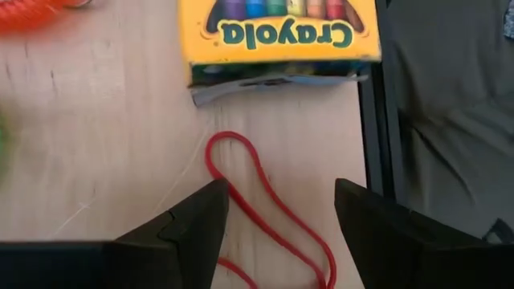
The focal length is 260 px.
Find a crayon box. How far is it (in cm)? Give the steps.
Pixel: (261, 43)
Edge pixels: (183, 53), (377, 30)
Size in the image = √((377 - 183)² + (53 - 30)²) = 195 px
Actual size ≈ 6.8 cm
Depth = focal length × actual size / size in the image = 260 × 6.8 / 195 = 9.1 cm
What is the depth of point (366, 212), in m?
0.081
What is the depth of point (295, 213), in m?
0.110
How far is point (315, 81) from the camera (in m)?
0.103
